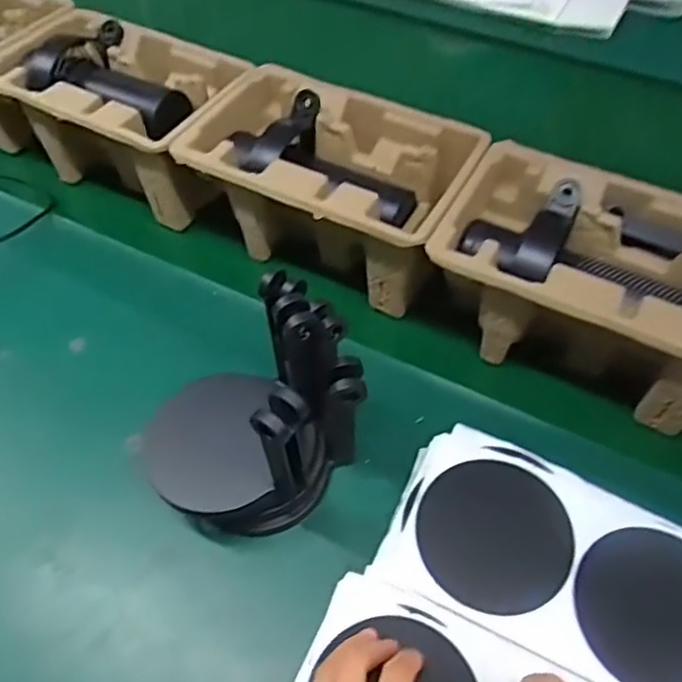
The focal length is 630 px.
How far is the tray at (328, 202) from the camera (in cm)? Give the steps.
Endpoints: (169, 151), (429, 262)
Actual size: about 24.5 cm
Size in the image = sqrt((429 - 169)^2 + (262 - 151)^2) = 283 px
Depth = focal length * actual size / size in the image = 630 * 24.5 / 283 = 54.5 cm
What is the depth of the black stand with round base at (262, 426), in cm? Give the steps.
Endpoints: (333, 310), (177, 509)
Actual size: about 16.0 cm
Size in the image = sqrt((333 - 177)^2 + (509 - 310)^2) = 253 px
Depth = focal length * actual size / size in the image = 630 * 16.0 / 253 = 39.8 cm
